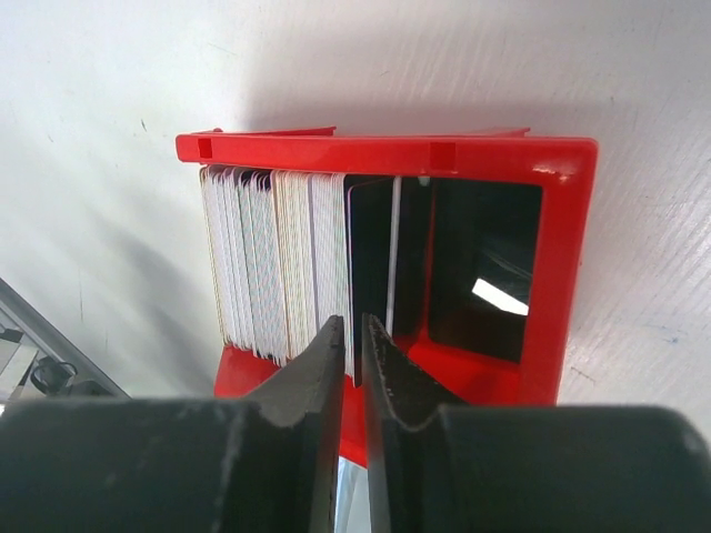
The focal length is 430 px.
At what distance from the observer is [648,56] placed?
5.50 inches

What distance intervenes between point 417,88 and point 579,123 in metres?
0.066

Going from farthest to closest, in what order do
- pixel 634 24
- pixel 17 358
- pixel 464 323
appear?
1. pixel 17 358
2. pixel 464 323
3. pixel 634 24

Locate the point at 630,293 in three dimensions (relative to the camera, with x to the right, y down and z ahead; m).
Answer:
(0.104, 0.008, 0.164)

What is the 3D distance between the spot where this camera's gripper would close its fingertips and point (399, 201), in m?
0.052

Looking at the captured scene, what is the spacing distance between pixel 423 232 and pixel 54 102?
0.325m

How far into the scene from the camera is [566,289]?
0.107 meters

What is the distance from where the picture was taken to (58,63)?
1.048 feet

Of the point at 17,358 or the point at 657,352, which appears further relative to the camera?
the point at 17,358

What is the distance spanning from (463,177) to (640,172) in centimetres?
8.3

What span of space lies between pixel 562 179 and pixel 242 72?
191 mm

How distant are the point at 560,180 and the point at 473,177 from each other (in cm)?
2.0

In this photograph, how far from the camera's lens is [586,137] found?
15.6 cm

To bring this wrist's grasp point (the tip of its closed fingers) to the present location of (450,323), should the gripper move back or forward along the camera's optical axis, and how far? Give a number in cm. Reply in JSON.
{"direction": "forward", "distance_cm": 6.1}

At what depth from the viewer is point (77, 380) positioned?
0.460 meters

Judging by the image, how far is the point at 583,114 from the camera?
154 millimetres

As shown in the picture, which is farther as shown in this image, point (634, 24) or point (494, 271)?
point (494, 271)

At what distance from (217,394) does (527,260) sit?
0.516 ft

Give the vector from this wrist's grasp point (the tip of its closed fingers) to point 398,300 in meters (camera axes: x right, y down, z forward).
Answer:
(0.019, -0.006, 0.036)

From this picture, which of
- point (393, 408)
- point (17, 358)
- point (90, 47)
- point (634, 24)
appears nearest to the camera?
point (393, 408)

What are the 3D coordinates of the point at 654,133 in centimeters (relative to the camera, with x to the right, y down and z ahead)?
(10.1, -4.7, 14.5)

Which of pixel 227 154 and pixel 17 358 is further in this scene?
pixel 17 358

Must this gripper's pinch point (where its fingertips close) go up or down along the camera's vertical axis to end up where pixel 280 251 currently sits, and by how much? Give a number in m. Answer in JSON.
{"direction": "up", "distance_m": 0.026}

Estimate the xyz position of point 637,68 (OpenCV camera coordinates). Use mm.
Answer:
(93, -68, 142)

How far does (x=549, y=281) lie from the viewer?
10.9 centimetres

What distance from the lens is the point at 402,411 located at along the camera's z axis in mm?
71

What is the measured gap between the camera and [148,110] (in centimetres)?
28.0
